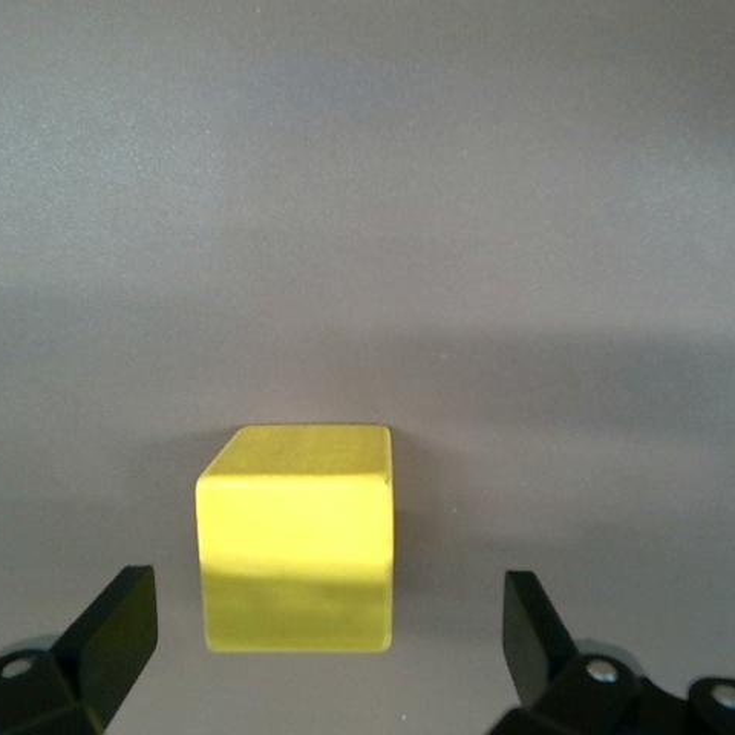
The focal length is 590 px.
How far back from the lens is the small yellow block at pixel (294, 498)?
5.9 inches.
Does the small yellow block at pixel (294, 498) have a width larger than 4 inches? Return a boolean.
False
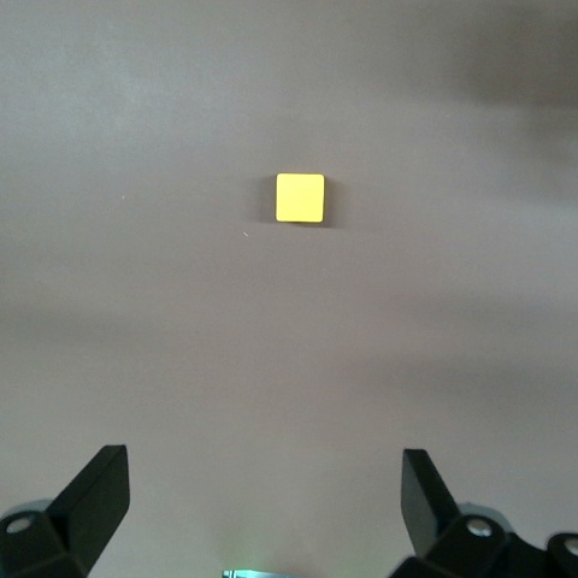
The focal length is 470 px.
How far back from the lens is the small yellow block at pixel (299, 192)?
19.3 inches.
